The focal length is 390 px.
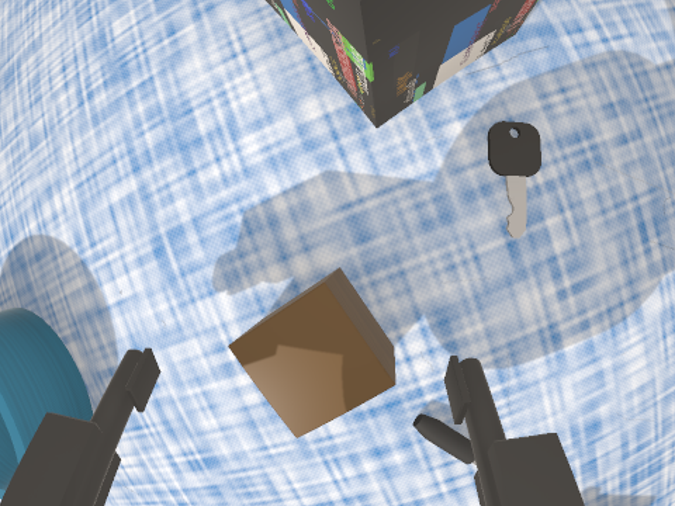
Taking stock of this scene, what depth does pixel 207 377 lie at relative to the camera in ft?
0.476

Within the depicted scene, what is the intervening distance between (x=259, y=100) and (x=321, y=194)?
0.043m

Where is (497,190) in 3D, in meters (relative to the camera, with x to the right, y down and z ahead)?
(0.055, -0.022, 0.126)

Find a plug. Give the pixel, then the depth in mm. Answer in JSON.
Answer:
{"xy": [445, 437], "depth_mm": 126}

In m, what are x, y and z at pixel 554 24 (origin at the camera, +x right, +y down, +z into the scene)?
(0.084, -0.089, 0.117)

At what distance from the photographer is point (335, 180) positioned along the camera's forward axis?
0.133m

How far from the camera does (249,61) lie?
0.437ft

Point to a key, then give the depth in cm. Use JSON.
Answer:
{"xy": [515, 166], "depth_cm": 12.1}

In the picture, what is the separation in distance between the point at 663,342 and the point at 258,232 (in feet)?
0.561

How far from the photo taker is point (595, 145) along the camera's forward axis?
0.119 meters

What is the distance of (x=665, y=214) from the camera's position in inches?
4.59

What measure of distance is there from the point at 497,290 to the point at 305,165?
80mm

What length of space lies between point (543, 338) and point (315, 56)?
13.2 cm

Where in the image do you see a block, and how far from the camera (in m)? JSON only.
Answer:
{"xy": [318, 354], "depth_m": 0.103}

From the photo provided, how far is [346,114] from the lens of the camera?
0.428ft

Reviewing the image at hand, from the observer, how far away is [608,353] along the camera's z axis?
12.4cm

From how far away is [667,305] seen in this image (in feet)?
0.390
